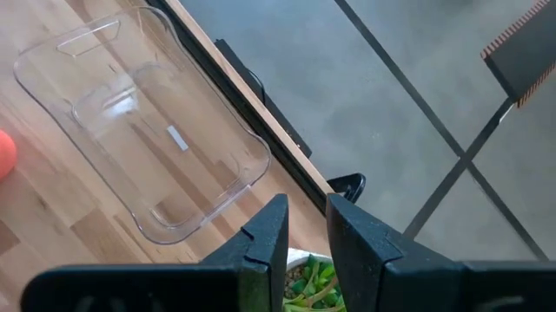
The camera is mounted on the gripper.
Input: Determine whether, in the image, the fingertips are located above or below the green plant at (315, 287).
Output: above
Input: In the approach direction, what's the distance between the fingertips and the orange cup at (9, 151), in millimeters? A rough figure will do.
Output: 226
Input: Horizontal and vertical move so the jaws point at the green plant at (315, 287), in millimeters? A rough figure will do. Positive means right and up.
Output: 23, -177
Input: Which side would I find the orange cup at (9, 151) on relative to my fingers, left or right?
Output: left
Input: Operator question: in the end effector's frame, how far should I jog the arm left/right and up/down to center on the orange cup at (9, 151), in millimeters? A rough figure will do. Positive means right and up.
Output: -347, -58
